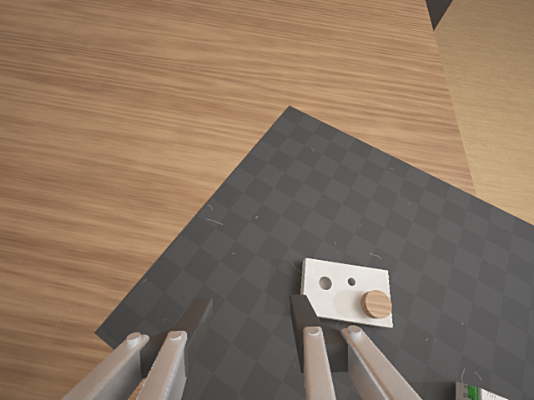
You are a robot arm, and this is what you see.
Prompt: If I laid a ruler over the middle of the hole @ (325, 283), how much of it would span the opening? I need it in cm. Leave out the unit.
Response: 1.5

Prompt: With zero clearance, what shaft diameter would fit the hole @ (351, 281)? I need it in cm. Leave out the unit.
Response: 0.9

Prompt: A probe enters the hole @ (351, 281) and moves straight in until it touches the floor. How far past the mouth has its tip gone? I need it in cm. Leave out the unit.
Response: 1.1

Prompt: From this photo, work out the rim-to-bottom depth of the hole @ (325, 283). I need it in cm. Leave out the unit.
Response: 1.3

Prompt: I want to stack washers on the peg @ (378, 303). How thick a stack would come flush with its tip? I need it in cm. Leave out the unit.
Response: 1.4

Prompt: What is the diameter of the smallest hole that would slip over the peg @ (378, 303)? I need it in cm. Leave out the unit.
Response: 2.8

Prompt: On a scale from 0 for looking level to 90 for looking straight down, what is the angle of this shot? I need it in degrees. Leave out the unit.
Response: 63

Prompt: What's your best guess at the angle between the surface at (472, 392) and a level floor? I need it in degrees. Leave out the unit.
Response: 90

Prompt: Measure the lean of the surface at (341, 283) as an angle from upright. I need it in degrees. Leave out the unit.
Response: 90

